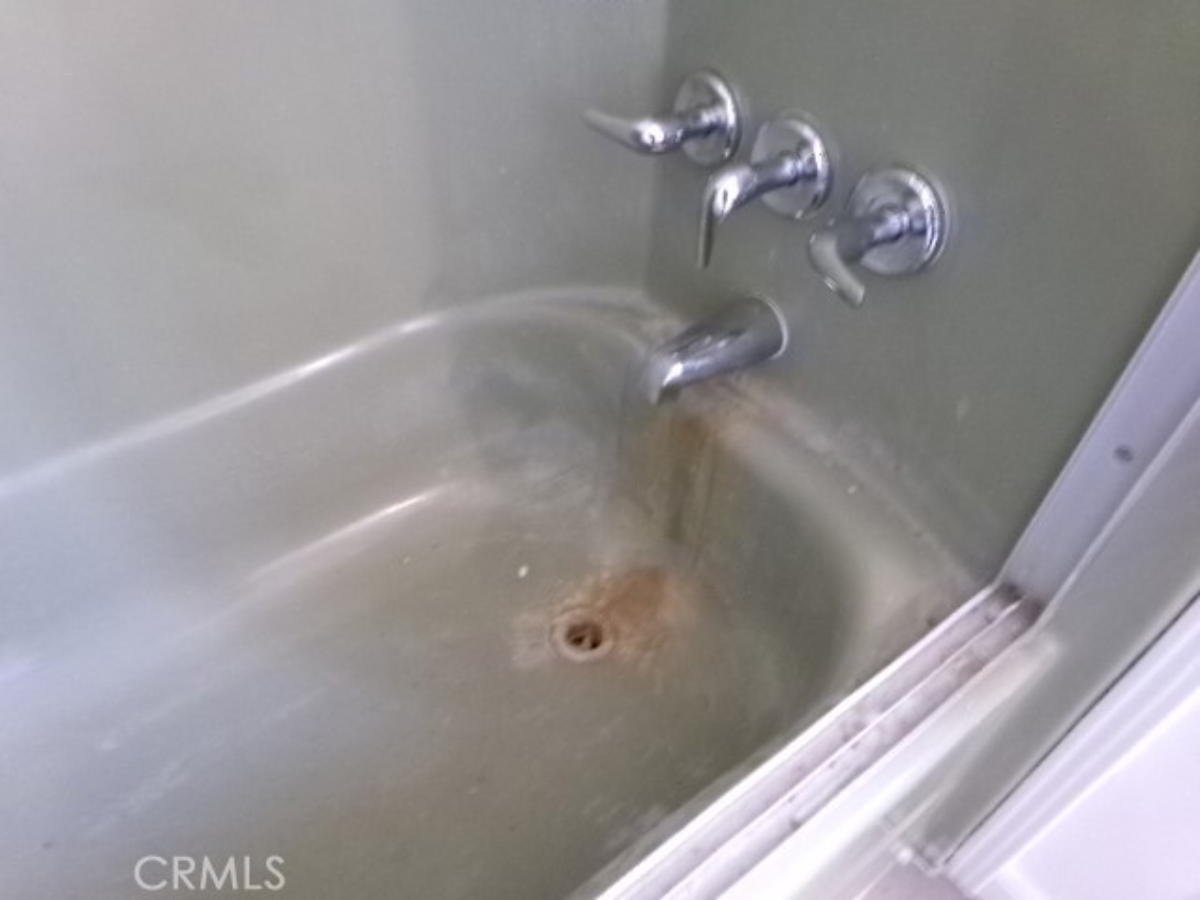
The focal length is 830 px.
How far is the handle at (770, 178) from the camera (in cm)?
66.2
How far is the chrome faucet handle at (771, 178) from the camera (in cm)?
66.2
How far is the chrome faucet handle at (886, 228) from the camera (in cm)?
58.9
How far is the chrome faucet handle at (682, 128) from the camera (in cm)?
72.0
